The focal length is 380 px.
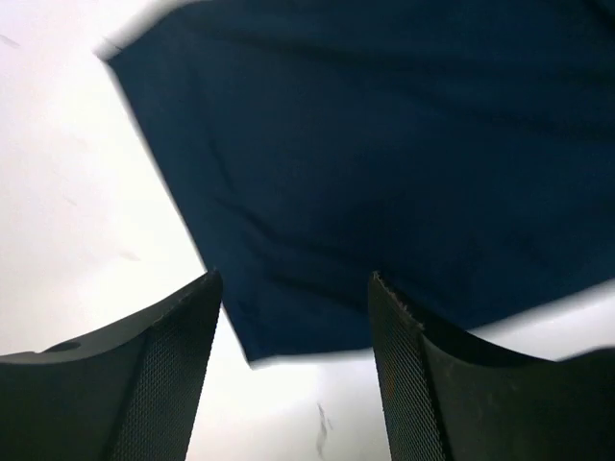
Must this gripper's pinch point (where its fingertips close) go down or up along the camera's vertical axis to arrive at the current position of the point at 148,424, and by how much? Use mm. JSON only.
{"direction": "down", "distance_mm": 24}

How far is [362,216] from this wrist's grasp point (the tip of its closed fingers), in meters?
0.119

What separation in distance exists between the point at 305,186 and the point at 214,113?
7.9 cm

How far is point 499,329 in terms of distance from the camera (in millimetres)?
266

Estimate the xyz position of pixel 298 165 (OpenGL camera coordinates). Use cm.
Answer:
(-0.6, 4.6, -25.7)

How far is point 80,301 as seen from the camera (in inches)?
11.13

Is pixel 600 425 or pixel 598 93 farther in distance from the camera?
pixel 598 93

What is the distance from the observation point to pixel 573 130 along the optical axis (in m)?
0.239

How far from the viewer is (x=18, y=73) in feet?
0.857

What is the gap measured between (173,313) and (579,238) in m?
0.267

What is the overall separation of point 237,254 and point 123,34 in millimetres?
168

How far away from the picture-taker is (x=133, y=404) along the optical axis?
2.87 inches

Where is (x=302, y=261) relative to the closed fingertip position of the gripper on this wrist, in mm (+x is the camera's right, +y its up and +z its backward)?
(2, -3, -114)

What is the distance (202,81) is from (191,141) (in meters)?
0.041

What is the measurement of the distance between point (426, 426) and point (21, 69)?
0.329 metres

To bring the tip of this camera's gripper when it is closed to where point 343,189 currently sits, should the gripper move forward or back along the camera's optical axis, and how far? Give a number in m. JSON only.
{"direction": "forward", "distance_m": 0.106}

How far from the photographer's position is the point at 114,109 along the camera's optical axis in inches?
10.25

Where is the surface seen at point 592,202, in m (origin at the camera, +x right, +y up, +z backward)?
(0.188, 0.021, -0.247)

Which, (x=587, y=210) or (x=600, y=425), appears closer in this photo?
(x=600, y=425)

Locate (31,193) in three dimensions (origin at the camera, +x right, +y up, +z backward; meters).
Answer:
(-0.202, 0.030, -0.273)

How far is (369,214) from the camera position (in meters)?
0.256

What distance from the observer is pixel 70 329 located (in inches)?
11.28

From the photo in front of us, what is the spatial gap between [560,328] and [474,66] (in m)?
0.190

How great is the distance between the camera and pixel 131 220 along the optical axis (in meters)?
0.271

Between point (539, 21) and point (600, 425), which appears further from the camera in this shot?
point (539, 21)
